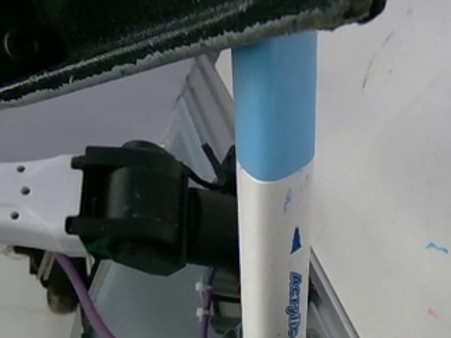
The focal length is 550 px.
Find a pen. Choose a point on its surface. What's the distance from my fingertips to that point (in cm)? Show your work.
Where the fingertips would meet: at (274, 311), depth: about 14.9 cm
Pen: at (273, 70), depth: about 7.4 cm
Forward = object depth - fingertip depth = 7.4 - 14.9 = -7.5 cm
Right of the fingertips: about 0.1 cm
Down from the fingertips: about -4.2 cm
Total distance = sqrt(forward^2 + right^2 + down^2) = sqrt((-7.5)^2 + 0.1^2 + (-4.2)^2) = 8.6 cm
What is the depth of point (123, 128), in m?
0.71
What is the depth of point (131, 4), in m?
0.07
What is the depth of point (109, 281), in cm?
86.2
